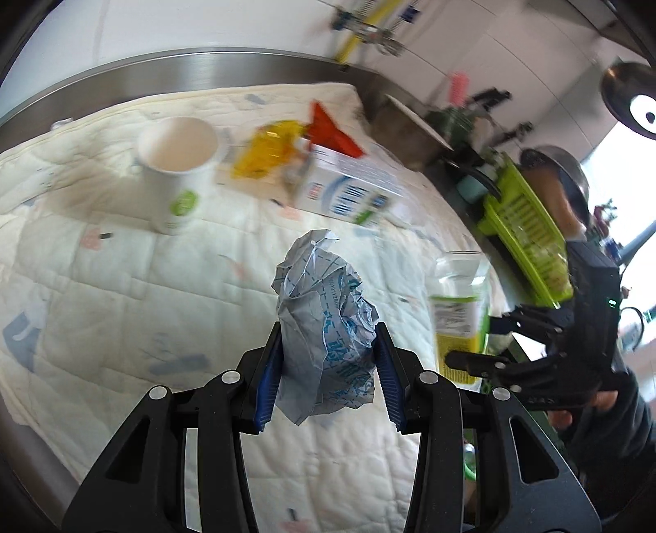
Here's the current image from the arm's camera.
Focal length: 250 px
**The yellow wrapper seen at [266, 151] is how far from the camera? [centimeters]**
The depth is 24.4 cm.

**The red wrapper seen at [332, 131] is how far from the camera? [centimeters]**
The depth is 25.8 cm.

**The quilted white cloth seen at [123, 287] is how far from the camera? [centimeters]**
The depth is 14.8 cm.

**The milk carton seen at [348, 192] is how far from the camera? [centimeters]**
The depth is 26.2 cm.

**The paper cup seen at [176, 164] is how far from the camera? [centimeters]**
The depth is 18.0 cm.

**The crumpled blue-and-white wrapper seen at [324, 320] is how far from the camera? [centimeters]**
The depth is 9.6 cm.

